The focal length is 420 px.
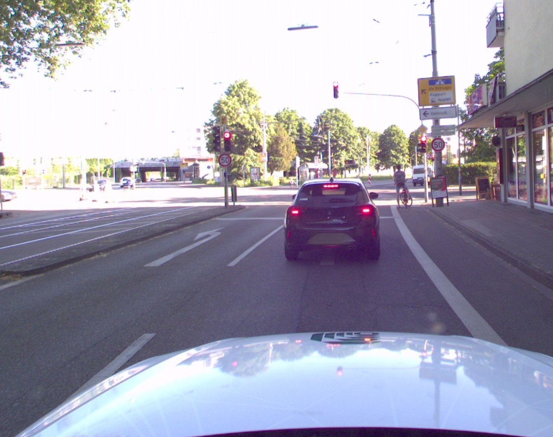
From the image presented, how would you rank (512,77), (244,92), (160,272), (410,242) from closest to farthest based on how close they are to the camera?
(160,272) → (410,242) → (512,77) → (244,92)

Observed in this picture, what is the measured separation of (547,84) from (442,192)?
19740mm

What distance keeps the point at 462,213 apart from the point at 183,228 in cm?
862

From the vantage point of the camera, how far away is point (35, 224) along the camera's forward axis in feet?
52.7

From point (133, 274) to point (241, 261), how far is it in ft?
5.51

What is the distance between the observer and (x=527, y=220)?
976cm

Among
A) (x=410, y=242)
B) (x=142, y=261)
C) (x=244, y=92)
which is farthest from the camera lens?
(x=244, y=92)

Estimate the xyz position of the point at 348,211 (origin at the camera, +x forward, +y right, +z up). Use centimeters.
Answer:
(703, 127, 13)

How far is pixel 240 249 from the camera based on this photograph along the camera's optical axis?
344 inches

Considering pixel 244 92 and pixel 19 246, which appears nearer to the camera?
pixel 19 246

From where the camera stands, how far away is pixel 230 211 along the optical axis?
1711 centimetres

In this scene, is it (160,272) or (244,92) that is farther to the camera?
(244,92)

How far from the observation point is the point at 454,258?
23.0 ft

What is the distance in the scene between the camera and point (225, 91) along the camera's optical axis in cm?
6152

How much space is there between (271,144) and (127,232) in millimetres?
54320

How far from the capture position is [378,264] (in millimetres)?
6919

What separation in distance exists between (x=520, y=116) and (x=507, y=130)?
5.65 ft

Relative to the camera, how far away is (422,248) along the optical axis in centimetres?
801

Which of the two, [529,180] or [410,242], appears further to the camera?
[529,180]

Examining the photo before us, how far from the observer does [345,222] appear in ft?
22.9

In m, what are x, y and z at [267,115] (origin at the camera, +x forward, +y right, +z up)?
(60.88, -0.93, 15.00)

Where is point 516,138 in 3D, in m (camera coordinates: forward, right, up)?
(13.79, 8.74, 2.81)

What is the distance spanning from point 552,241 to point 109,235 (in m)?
10.3
